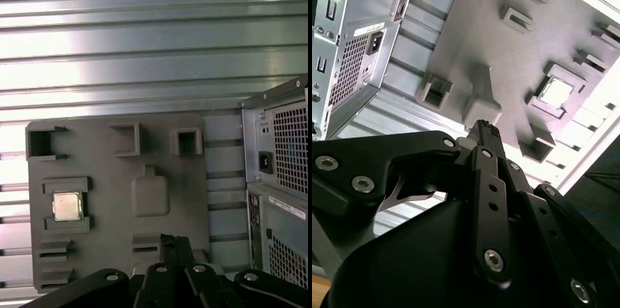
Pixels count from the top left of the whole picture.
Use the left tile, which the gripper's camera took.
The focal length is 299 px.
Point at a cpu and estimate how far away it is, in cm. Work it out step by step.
Location: (67, 206)
Edges: (52, 206), (82, 206)
Size in pixels = 82 - 52 = 30 px
True size ≈ 3.5 cm
Depth = focal length * true size / size in pixels = 299 * 3.5 / 30 = 34.9 cm
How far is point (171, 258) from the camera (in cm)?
12.9
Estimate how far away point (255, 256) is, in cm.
34.8
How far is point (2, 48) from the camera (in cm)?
37.8
